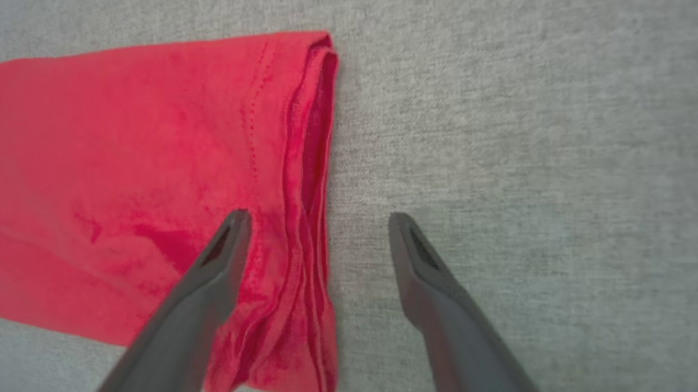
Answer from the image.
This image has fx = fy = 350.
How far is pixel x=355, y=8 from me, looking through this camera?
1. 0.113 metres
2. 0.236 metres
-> 1
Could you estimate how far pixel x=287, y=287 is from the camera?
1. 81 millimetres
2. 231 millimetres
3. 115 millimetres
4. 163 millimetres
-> 3
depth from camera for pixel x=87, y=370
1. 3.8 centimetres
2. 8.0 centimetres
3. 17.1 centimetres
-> 3
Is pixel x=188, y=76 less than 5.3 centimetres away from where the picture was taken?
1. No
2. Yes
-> 1
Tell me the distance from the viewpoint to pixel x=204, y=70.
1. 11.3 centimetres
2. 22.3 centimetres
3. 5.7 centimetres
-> 1
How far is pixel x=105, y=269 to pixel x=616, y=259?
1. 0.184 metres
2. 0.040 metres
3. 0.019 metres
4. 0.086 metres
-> 1
